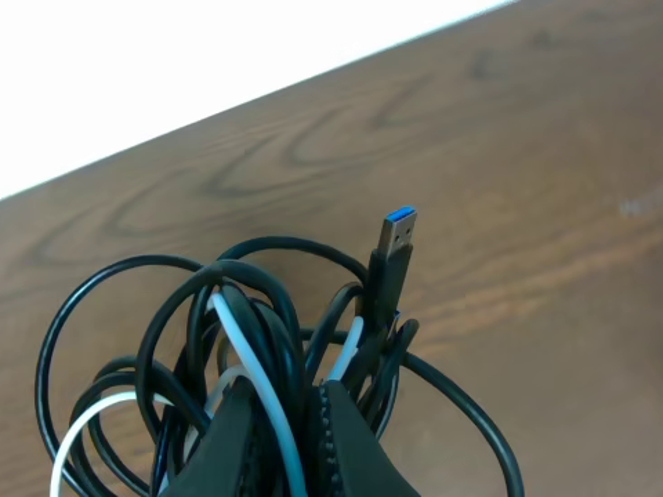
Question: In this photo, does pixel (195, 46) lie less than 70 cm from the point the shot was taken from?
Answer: Yes.

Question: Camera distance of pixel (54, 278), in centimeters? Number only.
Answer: 42.9

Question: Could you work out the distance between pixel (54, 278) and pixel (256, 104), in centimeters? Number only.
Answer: 29.4

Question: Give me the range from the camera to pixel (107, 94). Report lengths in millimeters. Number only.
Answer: 443

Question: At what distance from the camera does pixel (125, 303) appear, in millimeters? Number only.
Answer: 414

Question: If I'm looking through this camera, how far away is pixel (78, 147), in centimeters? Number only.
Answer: 47.5

